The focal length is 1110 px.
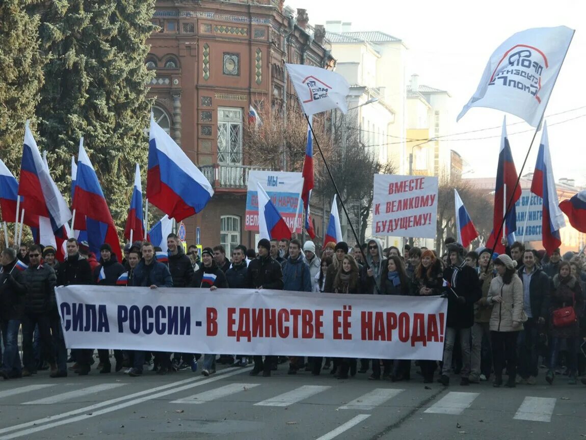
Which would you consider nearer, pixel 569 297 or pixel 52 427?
pixel 52 427

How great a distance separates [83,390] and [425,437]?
5.12 m

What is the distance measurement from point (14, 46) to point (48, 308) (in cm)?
1880

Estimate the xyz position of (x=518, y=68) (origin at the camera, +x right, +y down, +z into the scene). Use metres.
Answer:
(3.32, -2.23, 16.36)

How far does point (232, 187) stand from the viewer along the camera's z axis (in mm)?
46750

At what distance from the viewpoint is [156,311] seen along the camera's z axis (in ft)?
51.5

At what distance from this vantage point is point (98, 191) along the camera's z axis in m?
18.5

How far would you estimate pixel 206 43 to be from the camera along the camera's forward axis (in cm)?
4709

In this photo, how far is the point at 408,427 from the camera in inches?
421

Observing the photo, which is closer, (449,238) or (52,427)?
(52,427)

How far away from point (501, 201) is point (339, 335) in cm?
519

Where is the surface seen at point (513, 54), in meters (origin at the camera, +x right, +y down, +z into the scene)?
(3.29, -2.47, 16.59)

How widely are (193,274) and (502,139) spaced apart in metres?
7.15

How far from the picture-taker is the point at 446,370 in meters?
14.7

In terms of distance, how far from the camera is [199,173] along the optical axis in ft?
58.7

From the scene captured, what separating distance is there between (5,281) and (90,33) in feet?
78.3

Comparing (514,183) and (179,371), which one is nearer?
(179,371)

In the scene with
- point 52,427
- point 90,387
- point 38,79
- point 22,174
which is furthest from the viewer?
point 38,79

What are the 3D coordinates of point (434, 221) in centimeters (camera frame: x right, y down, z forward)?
(274, 2, 2147)

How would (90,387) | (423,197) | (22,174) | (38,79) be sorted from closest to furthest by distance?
(90,387), (22,174), (423,197), (38,79)

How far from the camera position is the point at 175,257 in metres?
16.5

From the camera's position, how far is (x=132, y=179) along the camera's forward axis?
3906cm

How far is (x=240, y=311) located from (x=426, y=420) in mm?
4933
